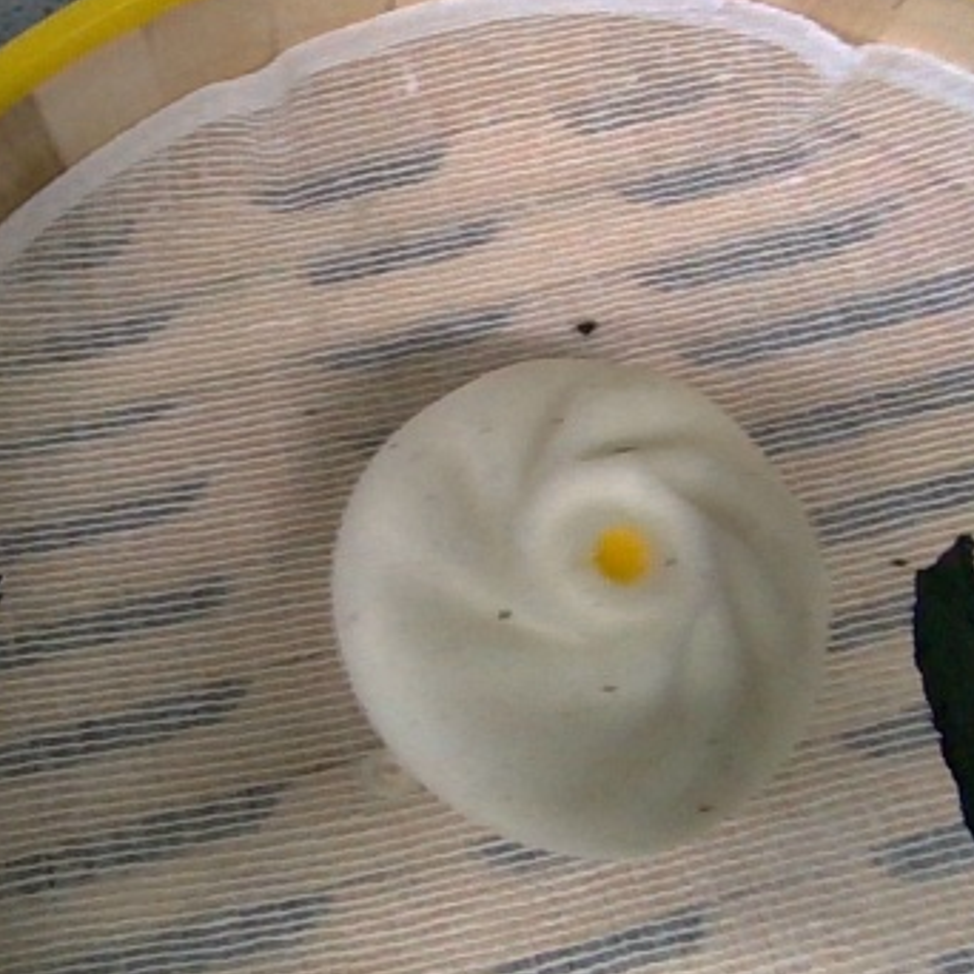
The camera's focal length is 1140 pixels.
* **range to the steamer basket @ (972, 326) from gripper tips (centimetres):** 10.5
